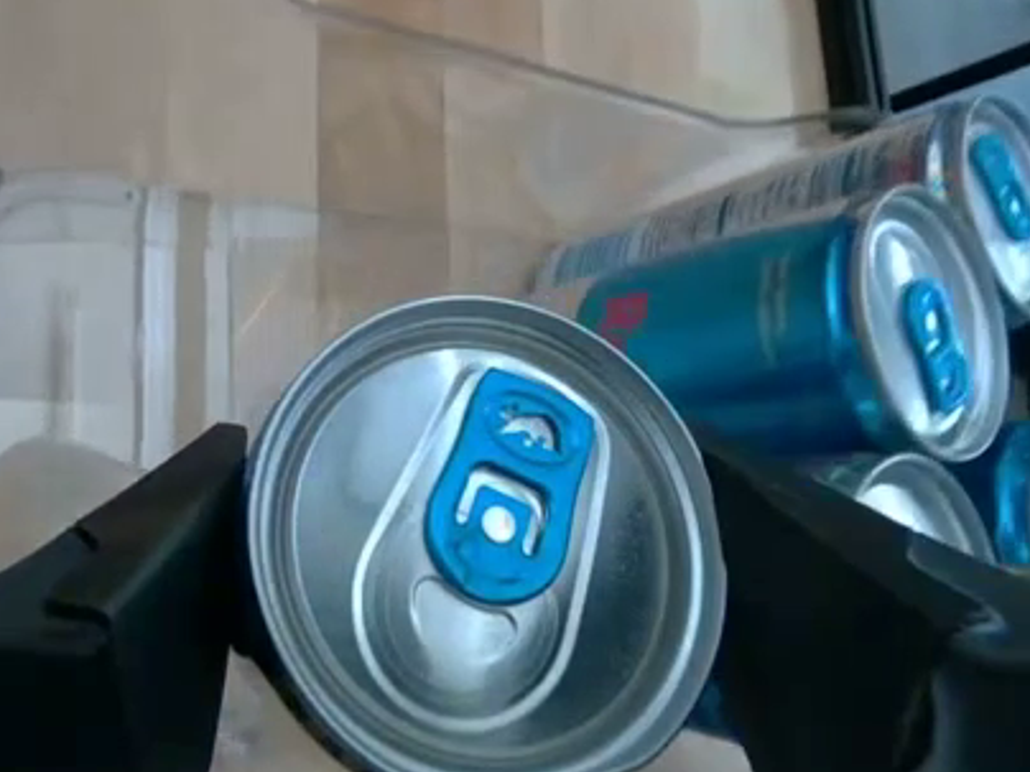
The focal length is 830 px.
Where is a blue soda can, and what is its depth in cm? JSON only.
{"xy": [814, 332], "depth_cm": 15.5}
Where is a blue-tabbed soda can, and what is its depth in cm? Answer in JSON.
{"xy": [967, 151], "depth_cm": 17.4}
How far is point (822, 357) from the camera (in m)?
0.154
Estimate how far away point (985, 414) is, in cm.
16.3
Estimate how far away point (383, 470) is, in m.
0.087
